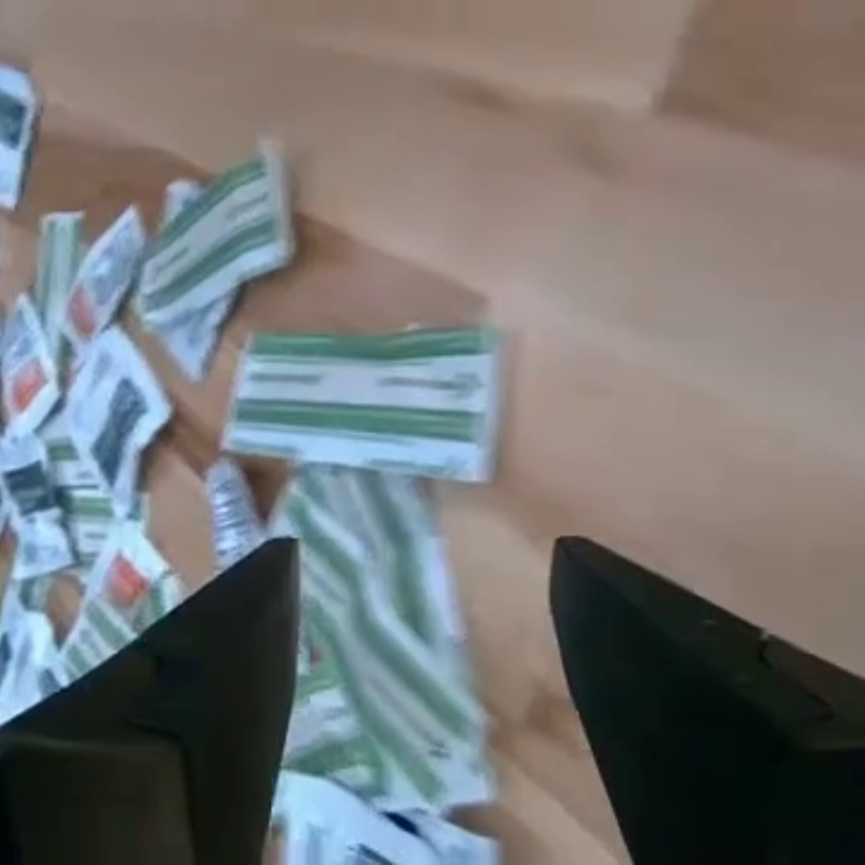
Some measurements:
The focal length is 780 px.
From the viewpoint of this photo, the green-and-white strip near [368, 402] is 19.7 centimetres away.
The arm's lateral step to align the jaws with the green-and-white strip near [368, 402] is 0.9 centimetres left.
